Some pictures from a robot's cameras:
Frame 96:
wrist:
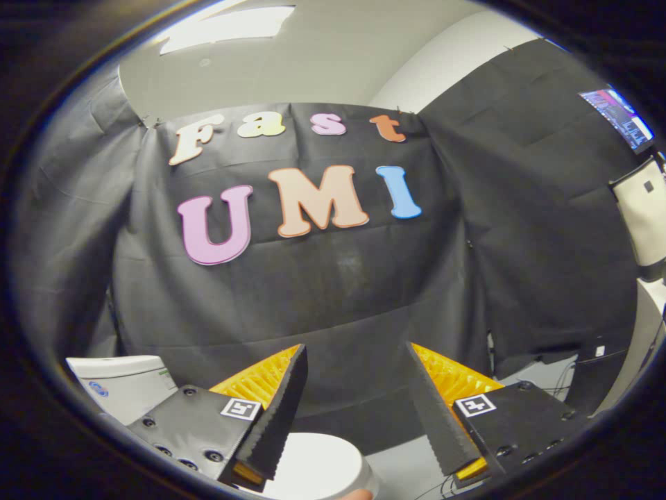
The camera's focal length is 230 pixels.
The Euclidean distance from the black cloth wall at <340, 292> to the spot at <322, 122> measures 90.7 centimeters.
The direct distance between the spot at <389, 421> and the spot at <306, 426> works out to 30.1 centimeters.
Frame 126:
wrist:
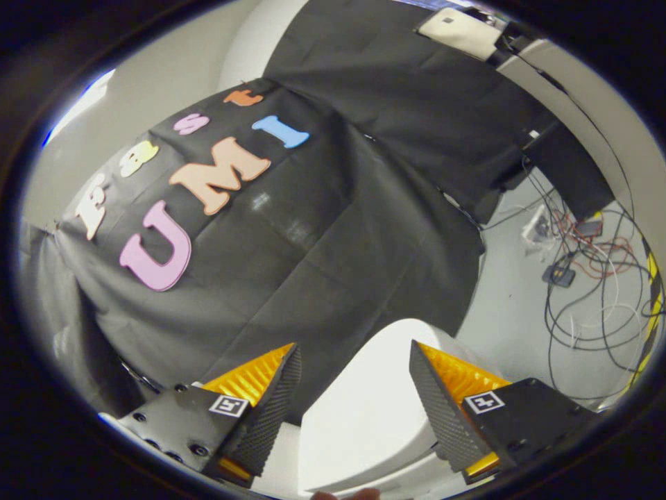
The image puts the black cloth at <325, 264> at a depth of 75.8 centimeters.
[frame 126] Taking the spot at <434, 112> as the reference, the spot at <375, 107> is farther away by 13.5 centimeters.
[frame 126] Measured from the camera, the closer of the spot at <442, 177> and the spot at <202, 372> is the spot at <202, 372>.
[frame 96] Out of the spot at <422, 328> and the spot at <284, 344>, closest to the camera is the spot at <284, 344>.
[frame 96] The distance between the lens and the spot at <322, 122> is 95.2 centimeters.
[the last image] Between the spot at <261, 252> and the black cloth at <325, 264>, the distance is 21.9 centimeters.
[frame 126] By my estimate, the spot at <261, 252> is 71.9 centimeters from the camera.
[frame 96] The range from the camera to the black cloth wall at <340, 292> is 72.6 centimeters.
